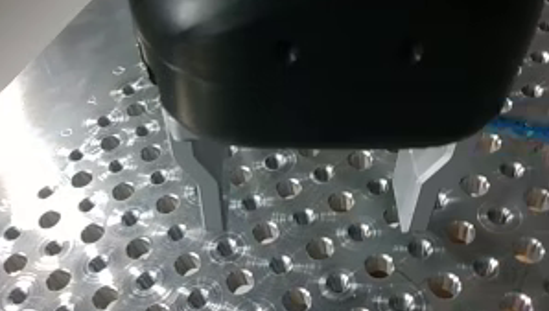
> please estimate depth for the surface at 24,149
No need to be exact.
Seen from the camera, the surface at 24,149 lies at a depth of 24 centimetres.
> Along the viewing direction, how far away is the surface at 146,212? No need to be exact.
In this image, the depth of the surface at 146,212 is roughly 20 centimetres.
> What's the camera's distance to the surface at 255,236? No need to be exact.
The surface at 255,236 sits 19 centimetres from the camera.
